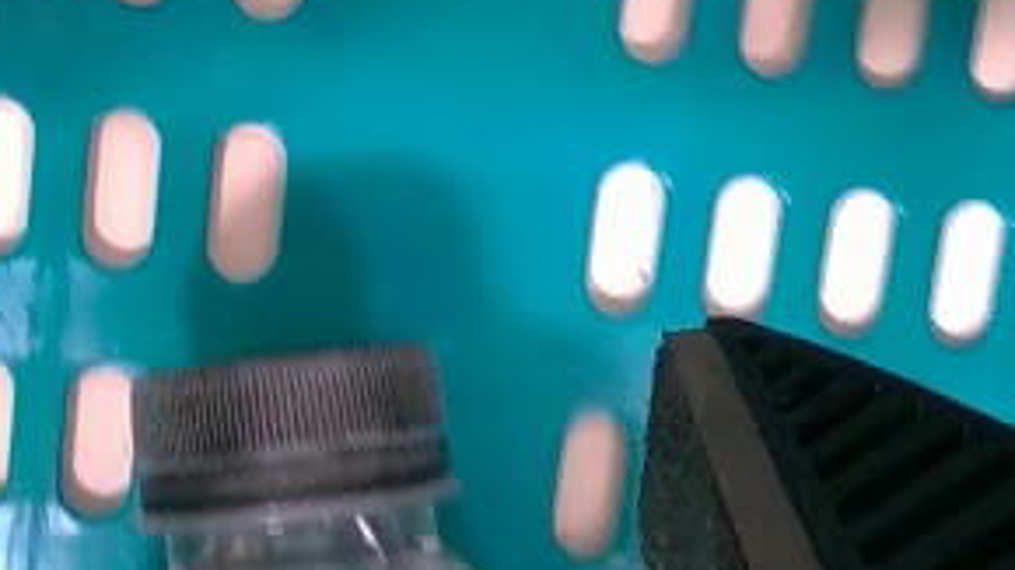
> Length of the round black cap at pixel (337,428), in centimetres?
3.7
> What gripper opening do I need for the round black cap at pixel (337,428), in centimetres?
1.7
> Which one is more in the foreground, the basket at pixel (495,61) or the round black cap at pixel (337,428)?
round black cap
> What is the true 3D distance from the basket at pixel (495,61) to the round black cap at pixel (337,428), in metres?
0.065
